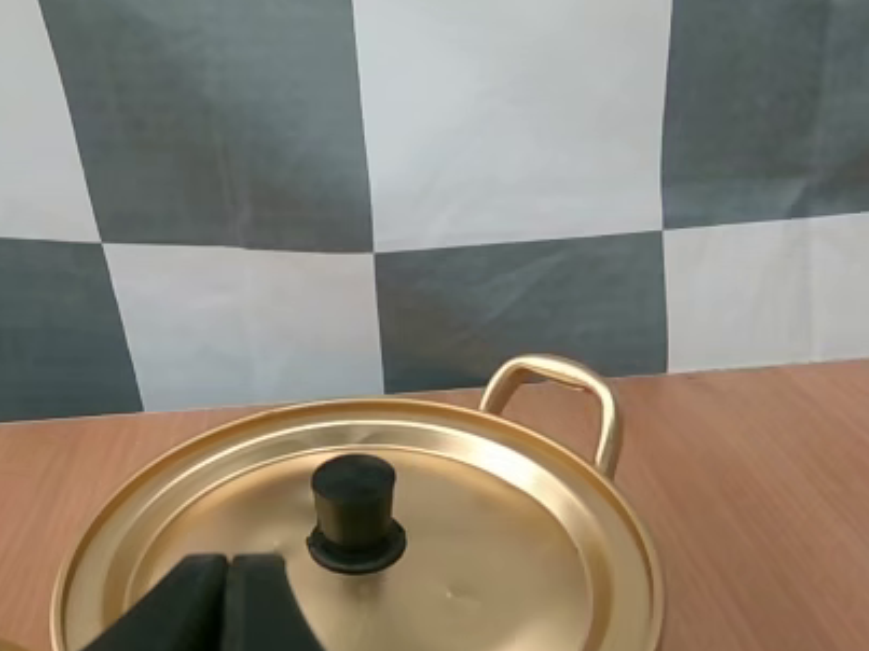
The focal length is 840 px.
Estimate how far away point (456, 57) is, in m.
0.421
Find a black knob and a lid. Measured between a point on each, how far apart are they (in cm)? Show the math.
Black knob: pixel (359, 537), depth: about 23.5 cm
Lid: pixel (497, 624), depth: about 22.1 cm
Offset in the image plane: about 4.1 cm
Depth offset = 23.5 - 22.1 = 1.4 cm
Straight-line distance = sqrt(offset in the image plane^2 + depth offset^2) = sqrt(4.1^2 + 1.4^2) = 4.3 cm
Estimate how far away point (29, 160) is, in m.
0.461
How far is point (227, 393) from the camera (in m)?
0.512
